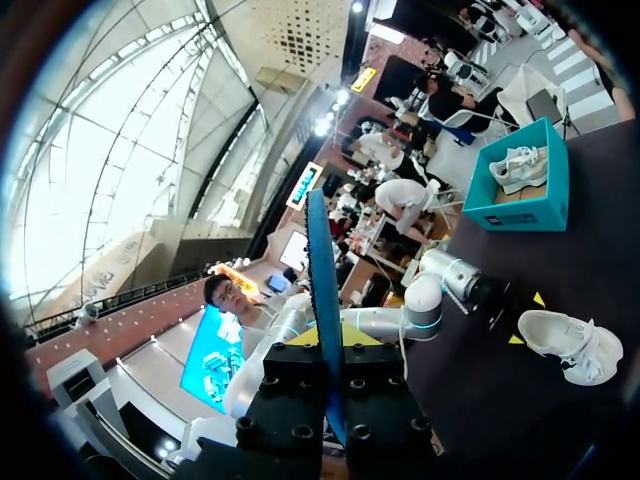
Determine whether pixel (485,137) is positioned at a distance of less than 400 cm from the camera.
Yes.
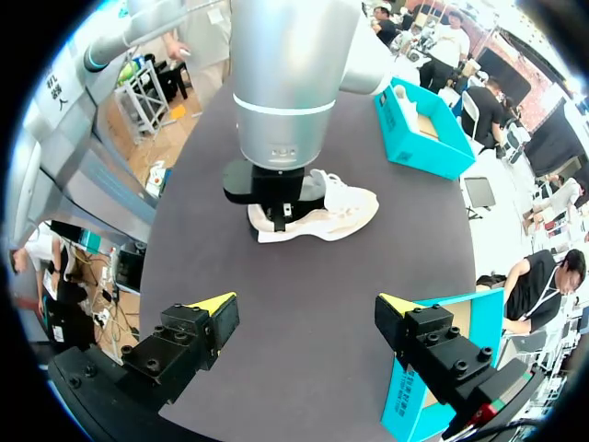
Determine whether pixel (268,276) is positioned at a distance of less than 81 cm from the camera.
Yes.
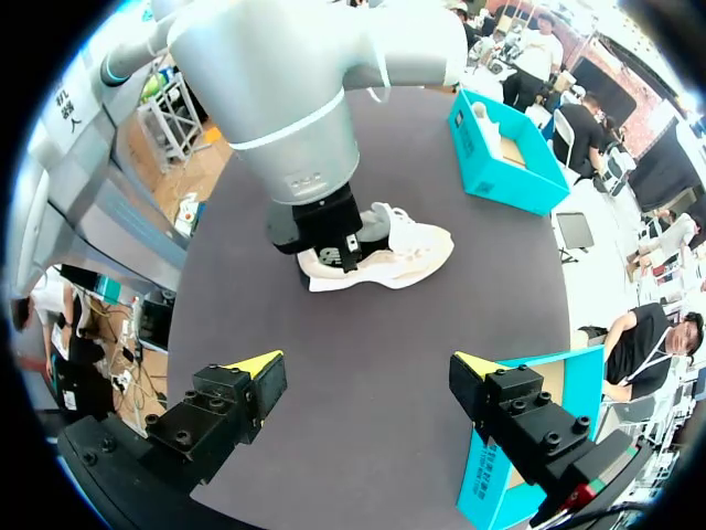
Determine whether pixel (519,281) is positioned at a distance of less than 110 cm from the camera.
Yes.
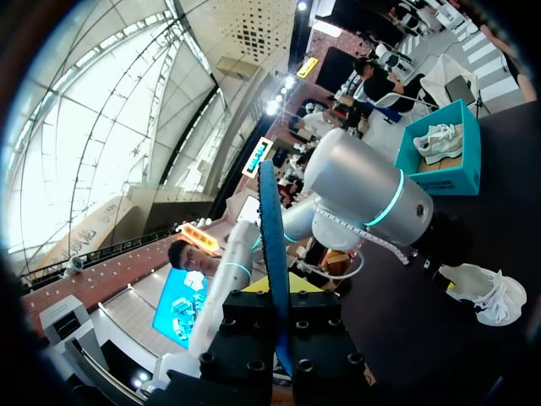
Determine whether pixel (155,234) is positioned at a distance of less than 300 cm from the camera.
No.
